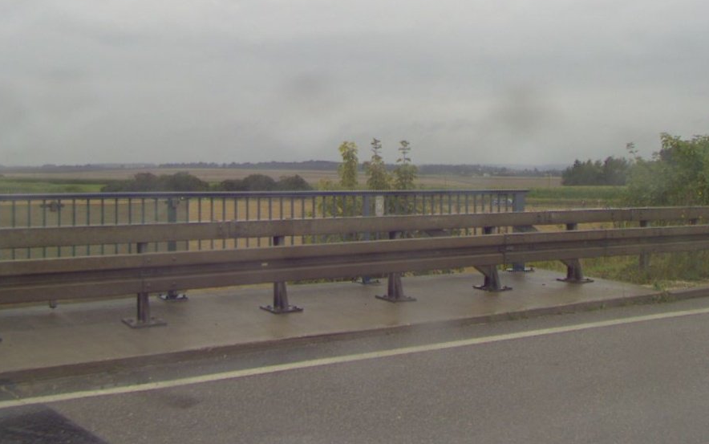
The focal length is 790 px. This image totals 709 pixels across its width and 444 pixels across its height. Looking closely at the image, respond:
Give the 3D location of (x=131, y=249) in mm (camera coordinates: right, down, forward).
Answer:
(-1824, 217, 6310)

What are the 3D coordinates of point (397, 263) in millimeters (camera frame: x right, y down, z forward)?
(392, 384, 7804)

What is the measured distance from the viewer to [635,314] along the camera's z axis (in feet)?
26.1

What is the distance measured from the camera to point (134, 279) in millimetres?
6300

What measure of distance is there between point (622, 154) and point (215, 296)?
601 inches

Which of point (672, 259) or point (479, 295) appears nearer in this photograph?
point (479, 295)

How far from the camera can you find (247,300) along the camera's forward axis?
7.42 m

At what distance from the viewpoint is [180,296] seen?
296 inches

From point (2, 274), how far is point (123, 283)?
93 centimetres

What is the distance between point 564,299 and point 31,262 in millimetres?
5223

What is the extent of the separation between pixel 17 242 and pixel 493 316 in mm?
4341

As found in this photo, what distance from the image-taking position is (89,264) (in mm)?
6040

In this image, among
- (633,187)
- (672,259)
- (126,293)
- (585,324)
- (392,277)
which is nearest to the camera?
(126,293)

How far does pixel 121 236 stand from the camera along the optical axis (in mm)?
6420

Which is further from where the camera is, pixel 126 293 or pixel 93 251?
pixel 93 251

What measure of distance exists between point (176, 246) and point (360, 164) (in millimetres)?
6998

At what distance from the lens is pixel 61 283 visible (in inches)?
234

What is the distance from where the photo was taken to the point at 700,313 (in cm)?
826

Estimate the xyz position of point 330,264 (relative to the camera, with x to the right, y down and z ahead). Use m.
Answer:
(-0.24, 0.37, 7.33)

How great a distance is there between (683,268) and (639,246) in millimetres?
857

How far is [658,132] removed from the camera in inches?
739

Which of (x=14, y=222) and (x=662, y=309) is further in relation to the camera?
(x=662, y=309)

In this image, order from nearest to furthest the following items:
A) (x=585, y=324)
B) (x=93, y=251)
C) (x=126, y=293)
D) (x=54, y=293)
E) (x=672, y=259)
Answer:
(x=54, y=293), (x=126, y=293), (x=93, y=251), (x=585, y=324), (x=672, y=259)
